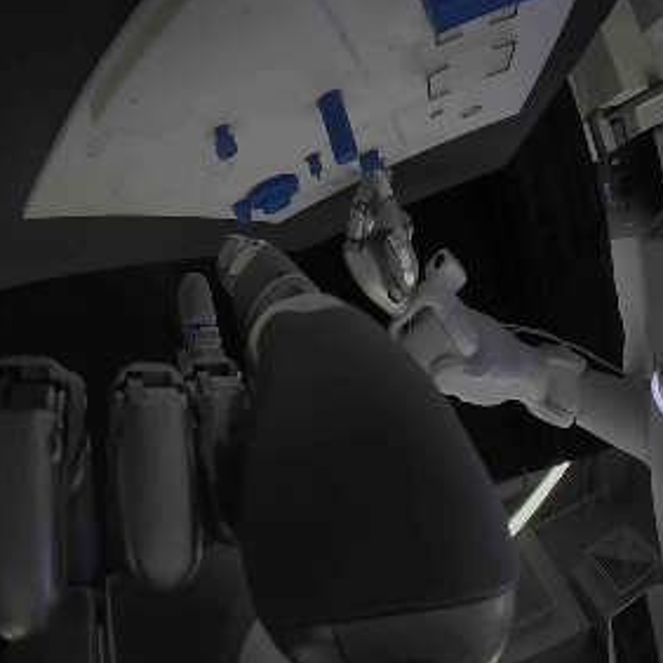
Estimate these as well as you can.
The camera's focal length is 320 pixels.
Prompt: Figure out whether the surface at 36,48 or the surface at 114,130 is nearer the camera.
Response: surface at 36,48

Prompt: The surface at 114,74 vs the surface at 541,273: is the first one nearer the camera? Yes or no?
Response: yes

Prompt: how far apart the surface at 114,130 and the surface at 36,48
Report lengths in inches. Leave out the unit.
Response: 2.1

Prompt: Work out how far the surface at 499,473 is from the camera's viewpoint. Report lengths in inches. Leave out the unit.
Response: 50.9

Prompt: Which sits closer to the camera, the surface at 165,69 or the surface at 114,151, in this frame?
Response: surface at 165,69

